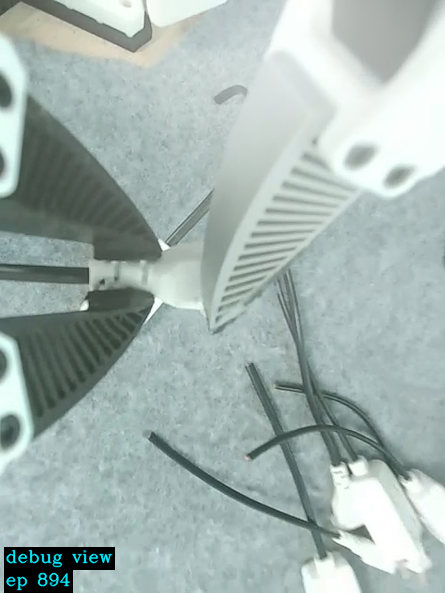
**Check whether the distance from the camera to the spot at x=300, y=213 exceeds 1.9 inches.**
yep

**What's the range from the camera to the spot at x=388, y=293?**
10.2 inches

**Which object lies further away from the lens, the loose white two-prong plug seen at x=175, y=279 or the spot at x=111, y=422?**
the spot at x=111, y=422

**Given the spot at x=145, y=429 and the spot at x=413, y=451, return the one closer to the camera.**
the spot at x=145, y=429

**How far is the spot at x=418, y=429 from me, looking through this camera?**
10.7 inches

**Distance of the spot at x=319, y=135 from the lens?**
2.7 inches

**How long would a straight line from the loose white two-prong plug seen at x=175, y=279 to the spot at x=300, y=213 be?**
1.8 inches

